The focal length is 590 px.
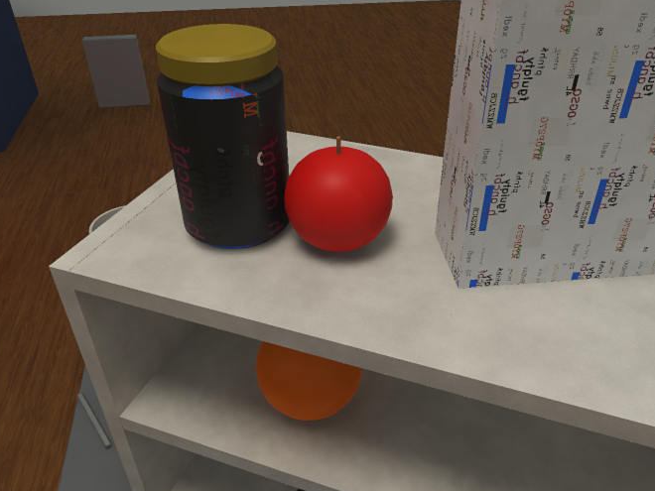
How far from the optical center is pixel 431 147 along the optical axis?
2680 mm

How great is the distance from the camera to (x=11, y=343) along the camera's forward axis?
1.694 metres

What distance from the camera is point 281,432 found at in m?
0.415

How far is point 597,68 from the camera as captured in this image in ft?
0.867

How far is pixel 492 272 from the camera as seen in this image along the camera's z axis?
329 millimetres

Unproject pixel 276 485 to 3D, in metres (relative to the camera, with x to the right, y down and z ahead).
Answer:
(-0.046, 0.216, 0.528)

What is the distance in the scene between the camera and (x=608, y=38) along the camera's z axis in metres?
0.257

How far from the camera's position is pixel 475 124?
0.285 metres

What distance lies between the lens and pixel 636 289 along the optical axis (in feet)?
1.087

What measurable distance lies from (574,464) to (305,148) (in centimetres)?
30.7

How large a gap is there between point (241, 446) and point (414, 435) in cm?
12.0

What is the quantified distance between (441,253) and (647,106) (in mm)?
139

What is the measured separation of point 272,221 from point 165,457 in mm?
263

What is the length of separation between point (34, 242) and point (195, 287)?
2.000 meters

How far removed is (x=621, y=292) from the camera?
12.97 inches

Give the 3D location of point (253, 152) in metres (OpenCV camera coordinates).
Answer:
(-0.041, -0.052, 0.330)

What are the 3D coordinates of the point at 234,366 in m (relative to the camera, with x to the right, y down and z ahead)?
(-0.073, 0.096, 0.468)

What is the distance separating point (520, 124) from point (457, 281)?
98 millimetres
